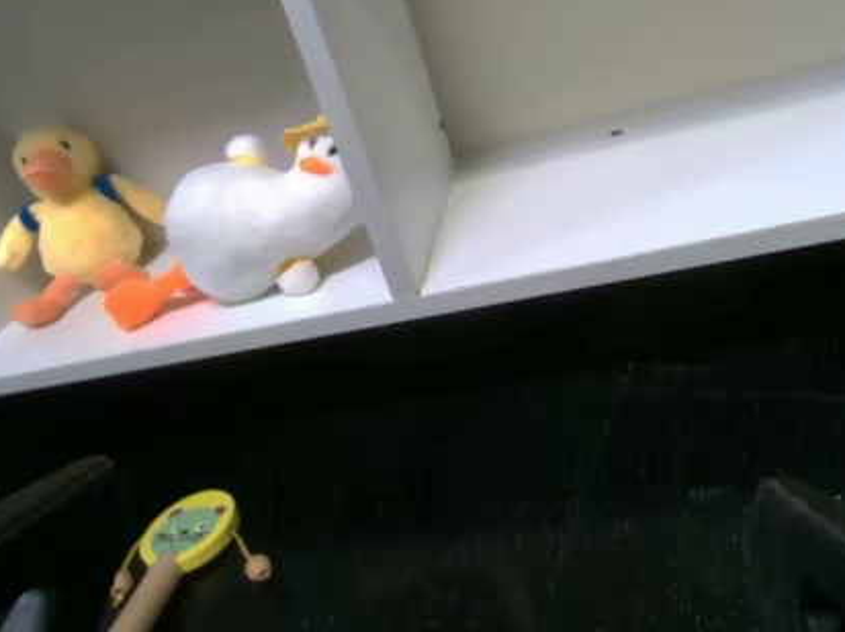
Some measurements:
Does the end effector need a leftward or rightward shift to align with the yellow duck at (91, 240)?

Left, that's it.

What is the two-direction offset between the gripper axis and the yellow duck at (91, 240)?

It's 0.242 m left and 0.120 m down.

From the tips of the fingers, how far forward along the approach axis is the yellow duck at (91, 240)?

Around 0.323 m forward.

